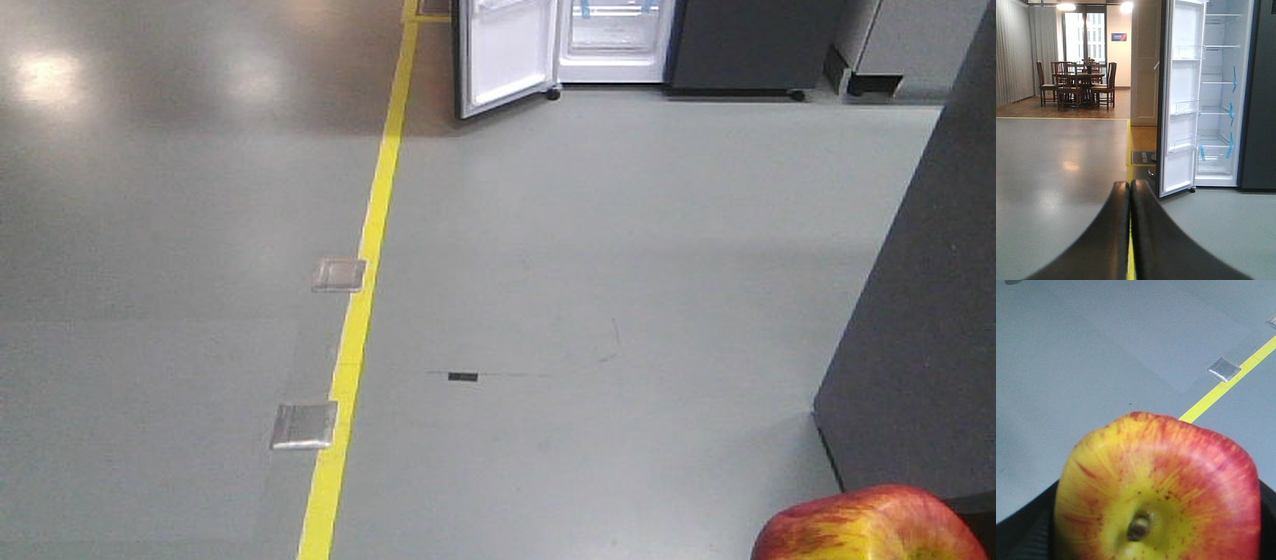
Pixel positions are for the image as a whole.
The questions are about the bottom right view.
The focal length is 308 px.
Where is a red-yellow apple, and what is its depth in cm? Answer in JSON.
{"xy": [1156, 504], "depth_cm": 9.1}
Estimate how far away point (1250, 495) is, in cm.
9.0
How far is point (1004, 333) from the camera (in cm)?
164.4
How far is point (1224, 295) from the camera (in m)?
1.733
